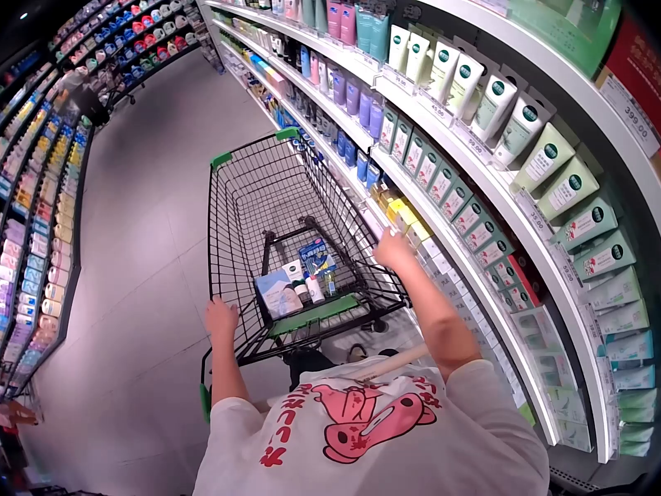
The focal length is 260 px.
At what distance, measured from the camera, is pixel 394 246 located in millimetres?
470

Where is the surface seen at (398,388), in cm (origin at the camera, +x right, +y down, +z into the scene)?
(11.3, 22.8, 36.1)

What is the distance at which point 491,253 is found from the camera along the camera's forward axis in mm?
524

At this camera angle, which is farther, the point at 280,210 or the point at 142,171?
the point at 142,171

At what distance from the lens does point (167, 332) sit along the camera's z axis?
134.7 centimetres

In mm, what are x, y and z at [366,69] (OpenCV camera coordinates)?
(95, -463, 539)

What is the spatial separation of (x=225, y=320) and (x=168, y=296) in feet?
4.13

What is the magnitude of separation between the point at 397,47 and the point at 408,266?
1.560 feet

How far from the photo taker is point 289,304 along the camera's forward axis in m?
0.92

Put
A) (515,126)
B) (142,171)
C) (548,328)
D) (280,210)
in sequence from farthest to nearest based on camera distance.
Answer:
(142,171) > (280,210) > (548,328) > (515,126)

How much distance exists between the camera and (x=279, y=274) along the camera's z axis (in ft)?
3.23

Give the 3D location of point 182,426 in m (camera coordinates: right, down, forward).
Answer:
(-1.108, 1.337, 1.321)

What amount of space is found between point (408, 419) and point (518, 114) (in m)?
0.48

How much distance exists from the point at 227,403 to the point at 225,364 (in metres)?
0.09

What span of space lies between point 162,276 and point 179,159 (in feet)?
3.70

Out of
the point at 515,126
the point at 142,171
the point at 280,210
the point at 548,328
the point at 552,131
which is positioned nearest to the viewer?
the point at 552,131

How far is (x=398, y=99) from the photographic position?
0.51 metres

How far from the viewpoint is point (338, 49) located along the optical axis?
0.58 m

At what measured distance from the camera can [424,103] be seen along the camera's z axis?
1.485 feet

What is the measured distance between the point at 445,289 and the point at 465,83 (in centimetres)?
69.4

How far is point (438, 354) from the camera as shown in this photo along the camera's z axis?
14.03 inches
